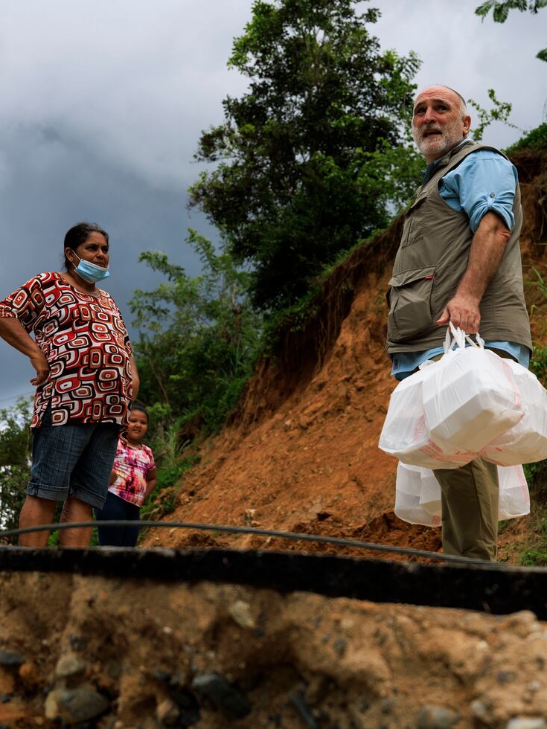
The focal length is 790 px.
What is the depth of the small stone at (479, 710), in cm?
128.7
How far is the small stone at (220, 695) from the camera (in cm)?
159.5
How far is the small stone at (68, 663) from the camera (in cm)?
183.2
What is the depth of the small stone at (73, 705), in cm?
176.6
